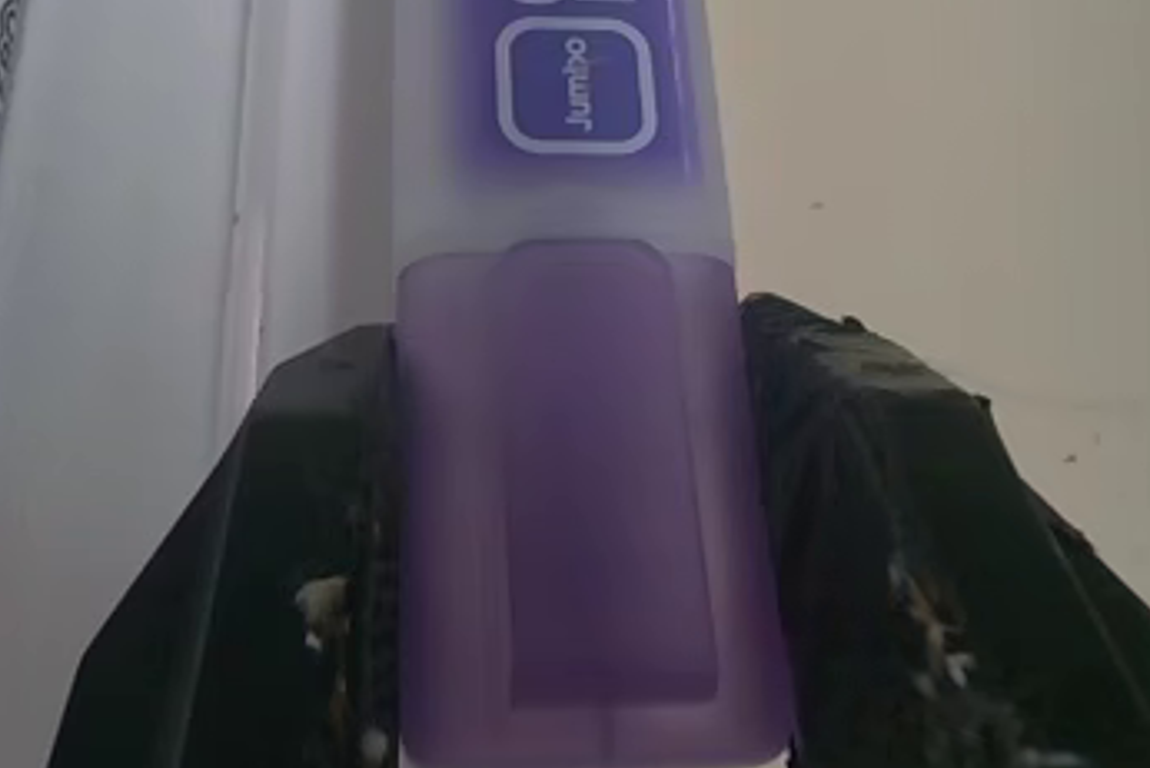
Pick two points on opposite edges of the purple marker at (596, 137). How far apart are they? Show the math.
Physical span ≈ 2.4 cm
Endpoints: (398, 140), (717, 136)
Span in pixels = √((717 - 398)² + (140 - 136)²) = 319 px
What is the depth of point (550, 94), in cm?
9.7
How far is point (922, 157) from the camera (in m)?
0.140
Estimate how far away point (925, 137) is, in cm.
14.0
